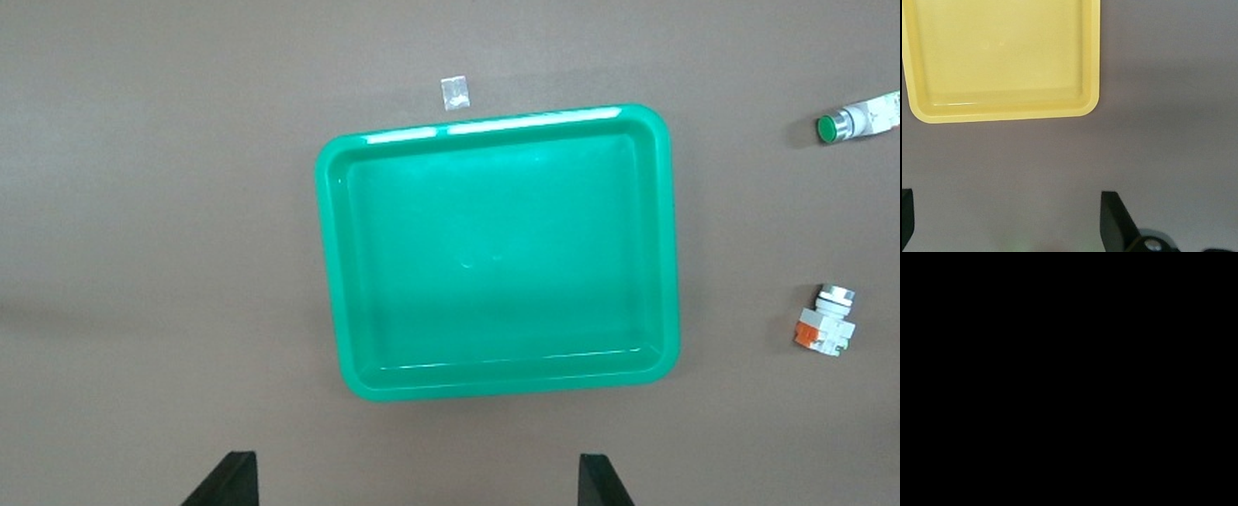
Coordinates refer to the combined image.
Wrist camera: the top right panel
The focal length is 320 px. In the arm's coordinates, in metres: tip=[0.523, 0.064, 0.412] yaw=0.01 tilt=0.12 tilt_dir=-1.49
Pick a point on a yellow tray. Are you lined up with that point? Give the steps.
Yellow tray: pixel (905, 46)
Going straight down, the gripper lands at: (1021, 59)
Gap right in the picture: about -0.195 m
Gap up in the picture: about 0.029 m
Picture right, in the arm's axes = (cos(yaw), sin(yaw)) = (cos(0.01), sin(0.01)) = (1.000, 0.010)
Picture up, in the arm's axes = (-sin(yaw), cos(yaw)) = (-0.010, 1.000)
Move = gap right * picture right + gap up * picture up = -0.195 * (1.000, 0.010) + 0.029 * (-0.010, 1.000) = (-0.195, 0.027) m
Goal = tip + move = (0.523, 0.064) + (-0.195, 0.027) = (0.328, 0.091) m
Distance to move = sqrt((-0.195)^2 + 0.027^2) = 0.197 m
Lined up (within 0.02 m)? 0.197 >= 0.02, so no
